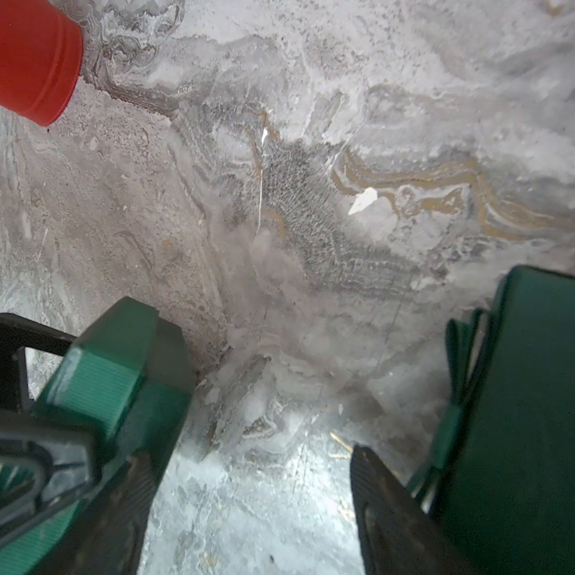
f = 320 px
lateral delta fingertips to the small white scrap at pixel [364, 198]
right: 0.044 m
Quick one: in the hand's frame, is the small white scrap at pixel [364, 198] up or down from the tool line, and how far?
up: 0.058 m
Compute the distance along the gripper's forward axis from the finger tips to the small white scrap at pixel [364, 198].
0.071 m
